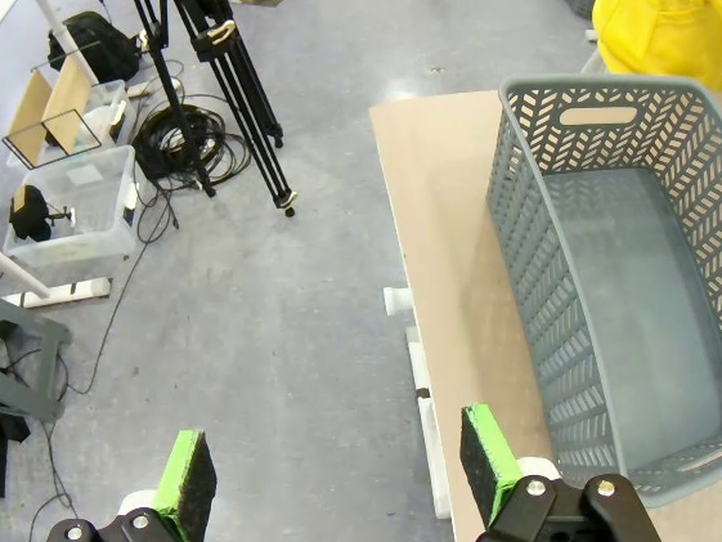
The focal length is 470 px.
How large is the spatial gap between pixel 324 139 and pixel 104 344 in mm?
1022

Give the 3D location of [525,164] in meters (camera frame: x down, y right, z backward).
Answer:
(-0.071, 0.109, -0.291)

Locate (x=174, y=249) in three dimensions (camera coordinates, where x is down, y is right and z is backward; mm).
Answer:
(-76, -616, -1458)

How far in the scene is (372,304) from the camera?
1329mm

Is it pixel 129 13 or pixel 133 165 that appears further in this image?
pixel 129 13

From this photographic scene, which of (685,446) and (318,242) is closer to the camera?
(685,446)

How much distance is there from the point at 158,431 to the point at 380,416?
0.637 metres

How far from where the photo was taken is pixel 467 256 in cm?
39.9

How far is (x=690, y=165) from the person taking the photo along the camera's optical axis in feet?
1.193

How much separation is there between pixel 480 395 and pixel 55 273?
5.412 ft

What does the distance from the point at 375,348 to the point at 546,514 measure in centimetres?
120.1

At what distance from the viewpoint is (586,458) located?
10.08 inches

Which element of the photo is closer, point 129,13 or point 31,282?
point 31,282

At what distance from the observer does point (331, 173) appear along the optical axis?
1.536 metres

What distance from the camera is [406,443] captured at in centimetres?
115.6

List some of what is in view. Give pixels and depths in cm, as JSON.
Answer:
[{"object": "tripod", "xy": [210, 52], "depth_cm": 89.8}]

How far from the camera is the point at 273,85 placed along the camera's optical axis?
5.735ft

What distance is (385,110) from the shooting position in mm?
478
